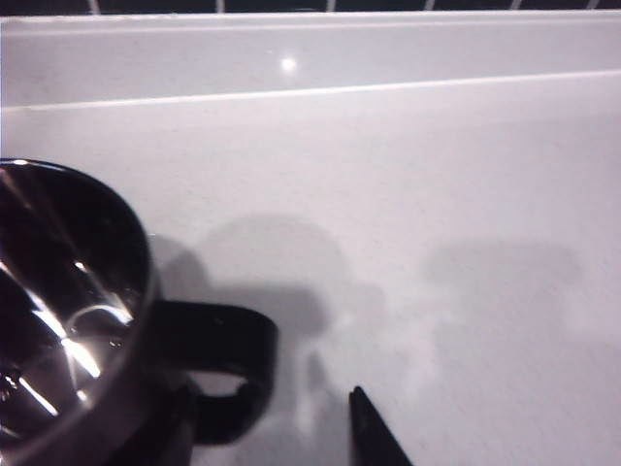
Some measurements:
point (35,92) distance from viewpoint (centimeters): 29.0
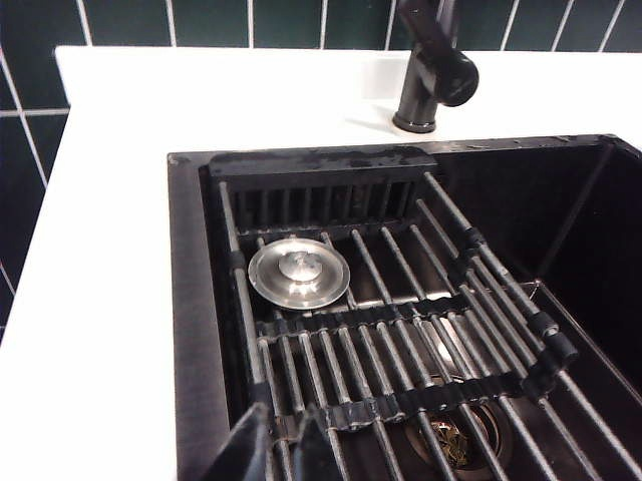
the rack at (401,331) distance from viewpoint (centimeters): 36.1
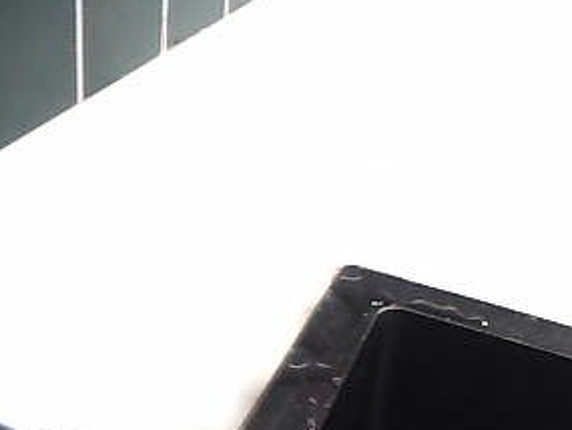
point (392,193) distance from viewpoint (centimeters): 48.1
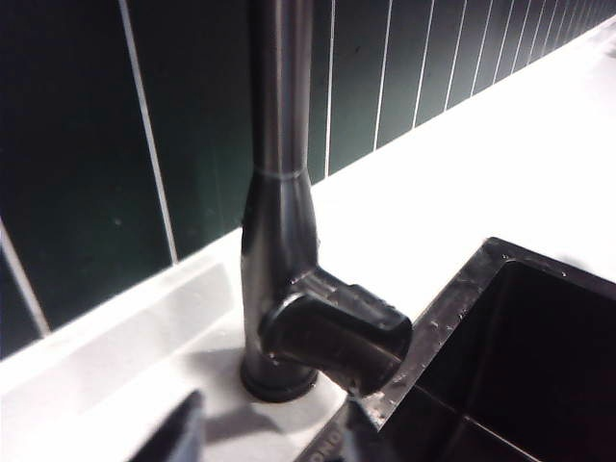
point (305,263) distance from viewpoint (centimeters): 21.6
